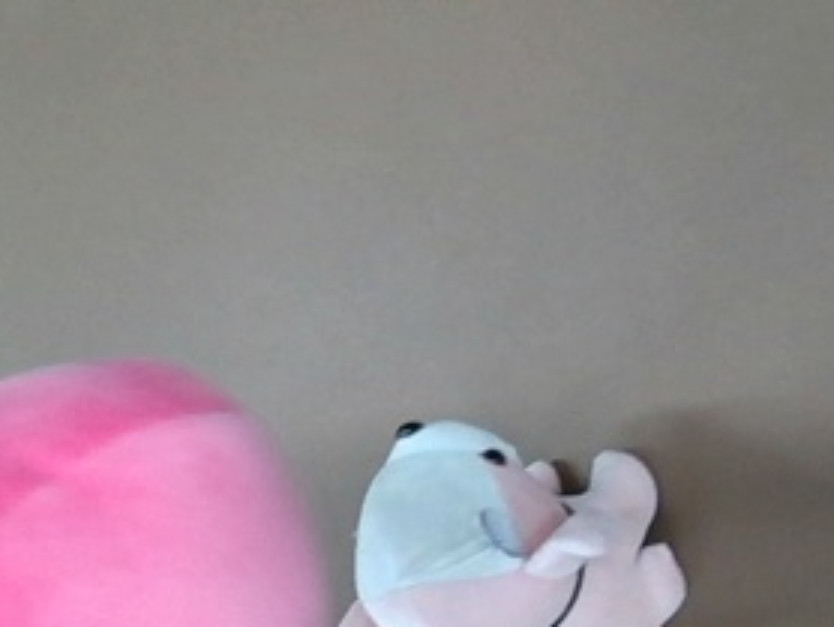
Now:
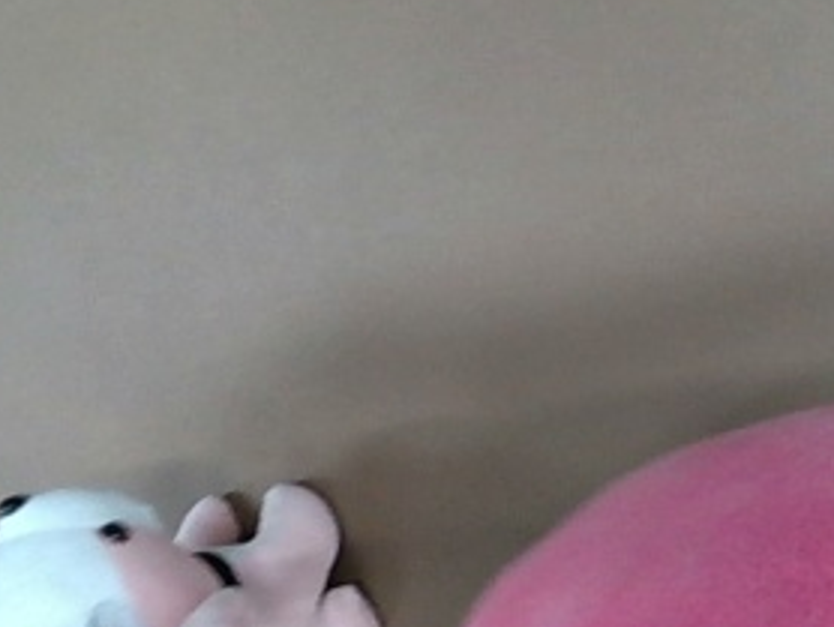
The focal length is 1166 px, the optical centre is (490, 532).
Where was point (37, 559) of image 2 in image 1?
[434, 469]
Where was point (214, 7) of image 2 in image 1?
[598, 42]
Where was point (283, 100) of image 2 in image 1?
[651, 119]
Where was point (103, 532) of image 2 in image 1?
[485, 455]
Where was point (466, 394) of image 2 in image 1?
[790, 375]
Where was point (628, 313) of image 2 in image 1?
out of view
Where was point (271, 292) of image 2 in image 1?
[618, 283]
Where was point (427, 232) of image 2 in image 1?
[770, 232]
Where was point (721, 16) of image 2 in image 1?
out of view
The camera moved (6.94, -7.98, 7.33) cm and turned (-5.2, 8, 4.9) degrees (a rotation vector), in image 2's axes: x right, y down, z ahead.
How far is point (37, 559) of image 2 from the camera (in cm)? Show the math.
Match in image 1: (434, 469)
Lens distortion: small
Corrected for the turn = (434, 469) rotated by (5.2, -8, -4.9) degrees = (257, 372)
Parallax in x = 257 − 37 = 220 px
Pixels from centre = 257 − 490 = -233 px
Depth = (focal length × move right − pixels from centre × move ahead) ÷ parallax = (1166 × 6.94 − (-233) × 7.33) ÷ 220 = (8092.04 − (-1707.89)) ÷ 220 = 9799.93 ÷ 220 = 44.5 cm
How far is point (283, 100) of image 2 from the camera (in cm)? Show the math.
Match in image 1: (651, 119)
Lens distortion: small
Corrected for the turn = (651, 119) rotated by (5.2, -8, -4.9) degrees = (449, -7)
Parallax in x = 449 − 283 = 166 px
Pixels from centre = 449 − 490 = -41 px
Depth = (focal length × move right − pixels from centre × move ahead) ÷ parallax = (1166 × 6.94 − (-41) × 7.33) ÷ 166 = (8092.04 − (-300.53)) ÷ 166 = 8392.57 ÷ 166 = 50.6 cm
